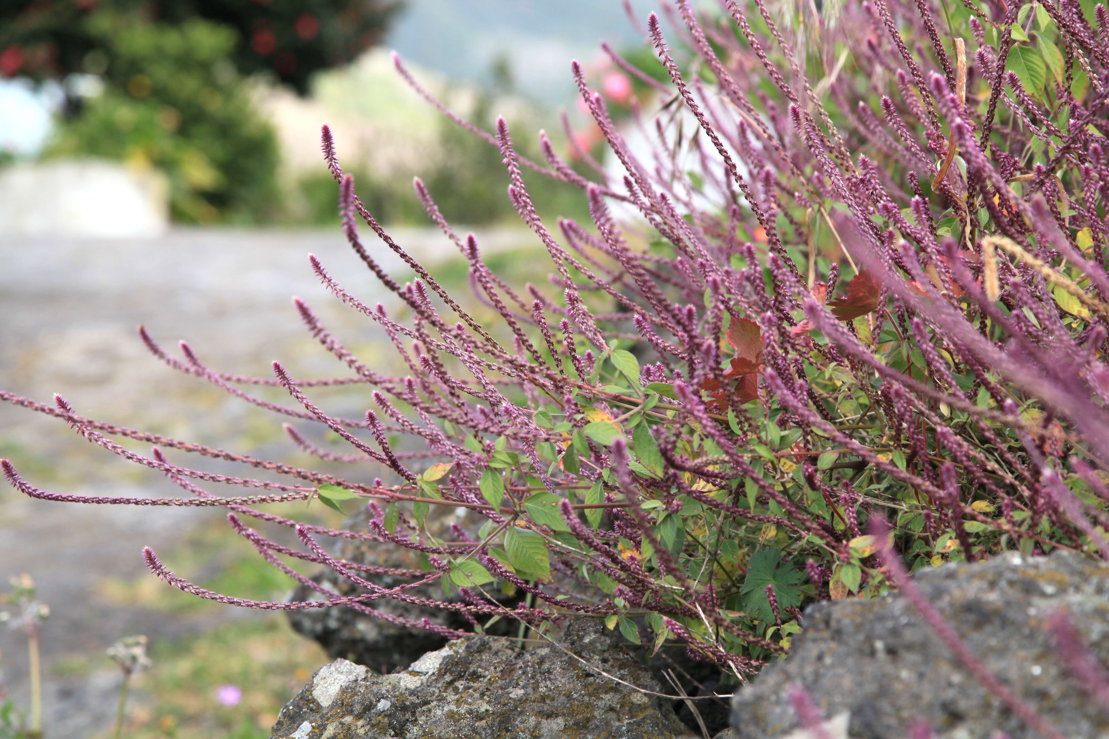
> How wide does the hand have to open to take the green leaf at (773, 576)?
0.06 m.
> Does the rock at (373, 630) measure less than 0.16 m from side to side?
Nope.
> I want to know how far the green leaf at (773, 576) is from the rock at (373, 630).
0.67 m.
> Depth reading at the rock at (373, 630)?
1.74 m.
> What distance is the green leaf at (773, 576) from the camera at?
1.30 m.
